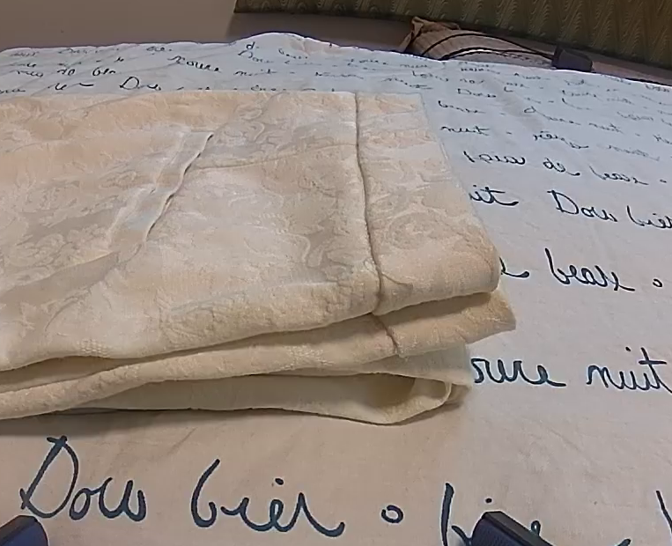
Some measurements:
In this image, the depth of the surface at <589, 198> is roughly 34.3 cm.
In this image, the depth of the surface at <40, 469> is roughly 14.8 cm.
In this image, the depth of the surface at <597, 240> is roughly 29.6 cm.
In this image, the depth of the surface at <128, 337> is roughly 15.8 cm.
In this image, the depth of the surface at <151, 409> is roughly 16.8 cm.
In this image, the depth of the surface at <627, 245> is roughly 29.5 cm.
